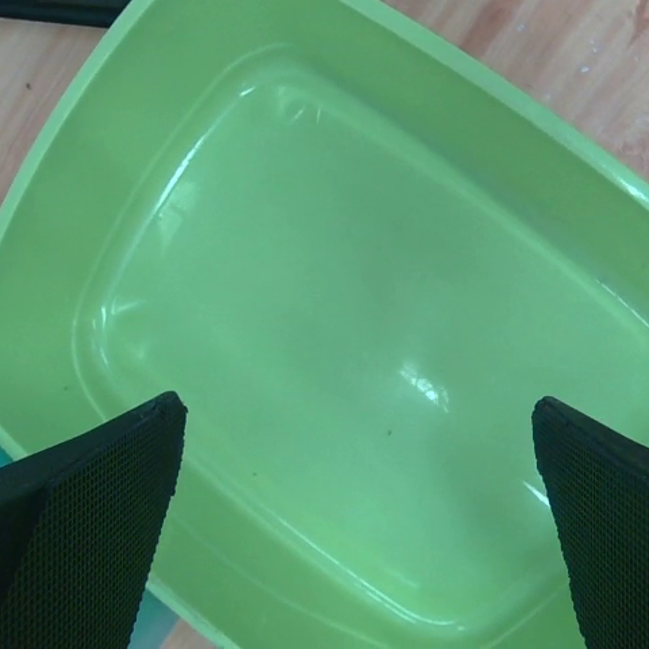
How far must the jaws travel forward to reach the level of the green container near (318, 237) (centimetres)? 17.4 centimetres.
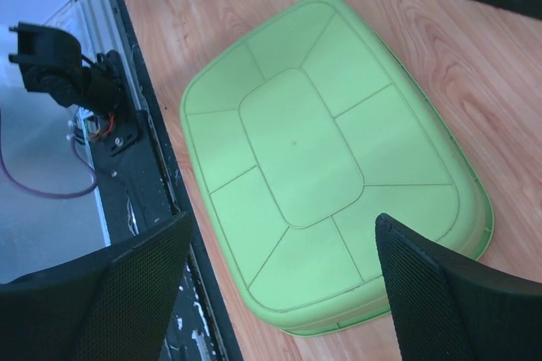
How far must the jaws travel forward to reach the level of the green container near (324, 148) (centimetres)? 14.1 centimetres.
